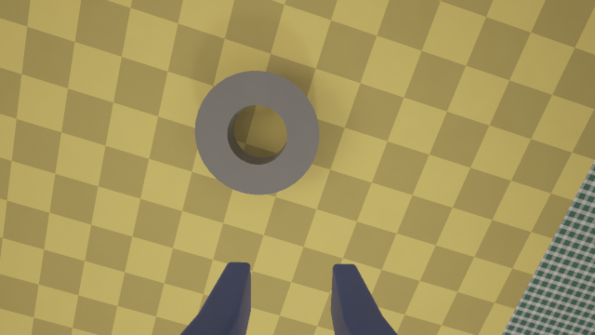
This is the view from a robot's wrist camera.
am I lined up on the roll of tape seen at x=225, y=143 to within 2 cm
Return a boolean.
False

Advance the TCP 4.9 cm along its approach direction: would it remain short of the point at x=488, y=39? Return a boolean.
True

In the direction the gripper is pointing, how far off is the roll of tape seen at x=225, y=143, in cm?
Something like 10.2 cm.

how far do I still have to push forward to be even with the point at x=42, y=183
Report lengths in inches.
Something like 4.9 in.

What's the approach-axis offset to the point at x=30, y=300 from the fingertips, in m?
0.125 m from the fingertips.

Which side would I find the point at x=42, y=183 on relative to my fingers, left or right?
Hmm, left.

